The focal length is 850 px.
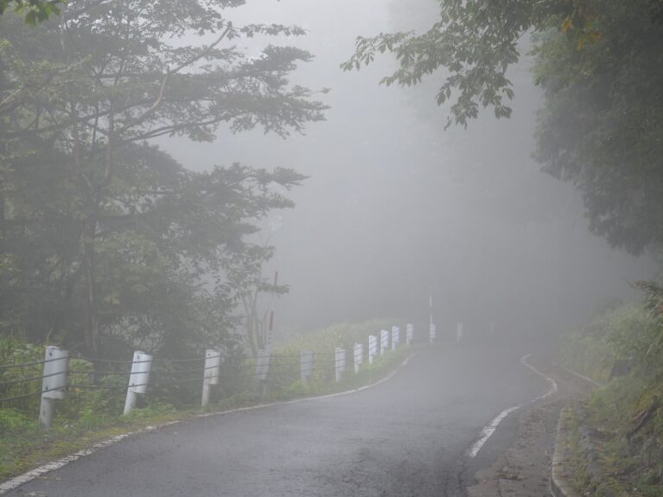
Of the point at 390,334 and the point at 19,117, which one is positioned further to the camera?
the point at 390,334

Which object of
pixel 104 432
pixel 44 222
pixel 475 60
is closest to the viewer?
pixel 104 432

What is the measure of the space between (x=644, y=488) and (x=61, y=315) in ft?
45.7

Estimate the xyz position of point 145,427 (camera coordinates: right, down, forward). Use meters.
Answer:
(-2.45, 2.36, 11.11)

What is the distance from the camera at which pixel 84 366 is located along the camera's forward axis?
611 inches

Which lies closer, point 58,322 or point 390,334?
point 58,322

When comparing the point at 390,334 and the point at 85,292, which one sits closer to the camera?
the point at 85,292

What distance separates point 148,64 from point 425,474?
569 inches

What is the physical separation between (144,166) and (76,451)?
13120 mm

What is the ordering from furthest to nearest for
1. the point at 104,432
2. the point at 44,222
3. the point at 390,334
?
the point at 390,334 → the point at 44,222 → the point at 104,432

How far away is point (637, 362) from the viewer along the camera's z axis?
16632 mm

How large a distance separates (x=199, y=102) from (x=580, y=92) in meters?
9.30

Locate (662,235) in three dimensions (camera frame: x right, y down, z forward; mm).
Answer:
(6889, -277, 18080)

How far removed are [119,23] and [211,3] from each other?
234 cm

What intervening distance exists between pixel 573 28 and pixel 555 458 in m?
5.71

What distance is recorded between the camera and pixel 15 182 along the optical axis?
17.0 meters

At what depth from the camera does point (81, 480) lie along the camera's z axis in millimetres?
7350

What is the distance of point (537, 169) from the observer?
4451 cm

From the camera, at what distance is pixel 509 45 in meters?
12.1

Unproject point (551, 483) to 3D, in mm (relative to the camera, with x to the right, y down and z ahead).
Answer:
(2211, 2367, 8669)

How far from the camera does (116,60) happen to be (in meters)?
20.0

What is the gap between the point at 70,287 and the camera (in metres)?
18.7

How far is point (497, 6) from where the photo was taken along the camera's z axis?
11.0 metres
